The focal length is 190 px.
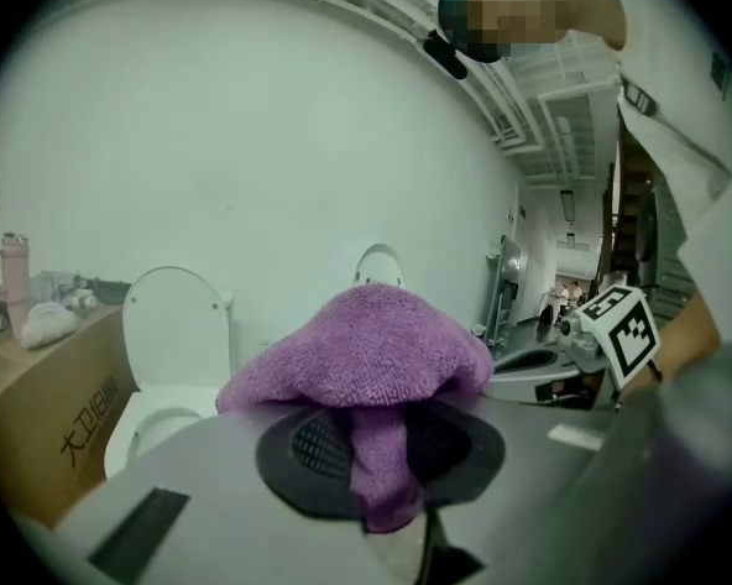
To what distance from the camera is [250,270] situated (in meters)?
0.729

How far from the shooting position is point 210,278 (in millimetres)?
651

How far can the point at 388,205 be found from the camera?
1000 mm

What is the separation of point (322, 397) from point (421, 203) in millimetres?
1271

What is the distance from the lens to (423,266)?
1231 millimetres

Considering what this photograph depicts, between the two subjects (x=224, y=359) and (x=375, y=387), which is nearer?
(x=375, y=387)

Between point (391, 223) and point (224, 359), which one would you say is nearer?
point (224, 359)

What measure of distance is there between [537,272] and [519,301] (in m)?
1.063

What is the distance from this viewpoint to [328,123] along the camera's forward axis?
2.379ft

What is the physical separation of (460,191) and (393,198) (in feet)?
2.340

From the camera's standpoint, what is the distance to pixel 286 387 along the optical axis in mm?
71

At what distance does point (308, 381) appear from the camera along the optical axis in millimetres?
69

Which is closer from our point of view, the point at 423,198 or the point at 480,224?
the point at 423,198

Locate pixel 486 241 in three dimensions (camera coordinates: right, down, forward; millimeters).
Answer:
(1184, -493, 1614)

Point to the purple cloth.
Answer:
[369, 351]

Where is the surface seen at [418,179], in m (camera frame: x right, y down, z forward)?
(0.337, -0.723, 1.066)

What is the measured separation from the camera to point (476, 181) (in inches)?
54.22

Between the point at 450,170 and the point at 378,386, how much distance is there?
1.614 metres
